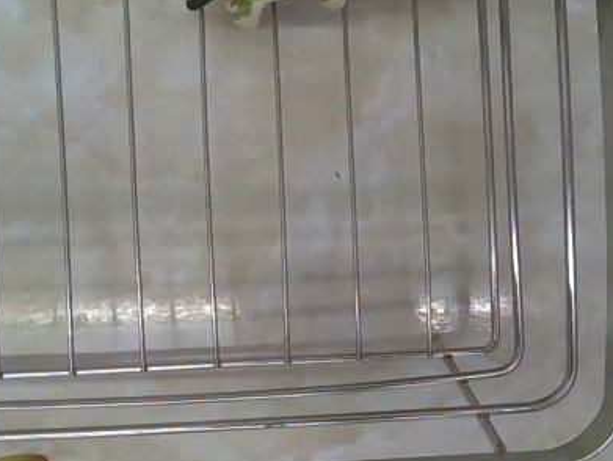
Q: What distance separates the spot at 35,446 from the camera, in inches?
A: 11.2 in.
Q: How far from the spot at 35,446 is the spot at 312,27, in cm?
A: 22.8 cm.
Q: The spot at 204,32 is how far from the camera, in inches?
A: 11.3 in.
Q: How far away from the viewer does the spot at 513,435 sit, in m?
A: 0.278 m.
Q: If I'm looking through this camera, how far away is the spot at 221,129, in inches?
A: 11.2 in.
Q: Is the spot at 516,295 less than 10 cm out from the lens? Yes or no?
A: No.
